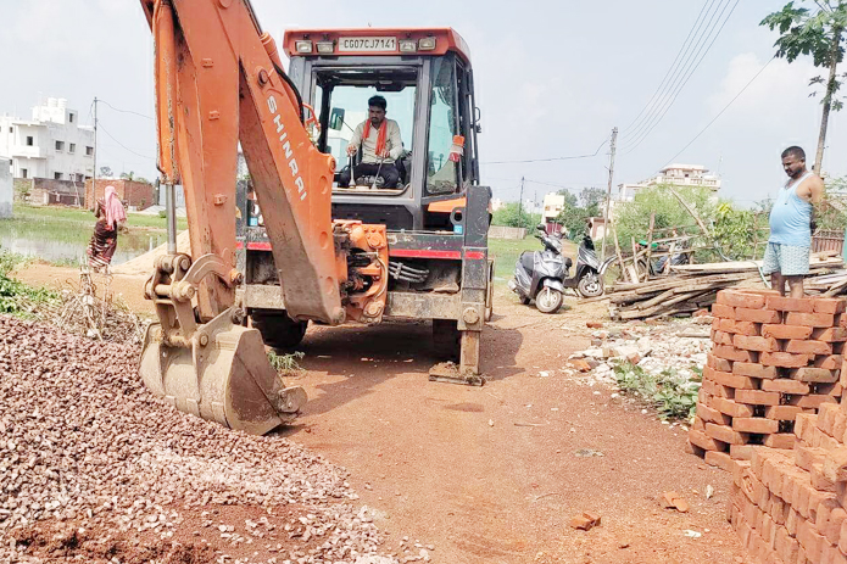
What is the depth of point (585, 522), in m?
3.964
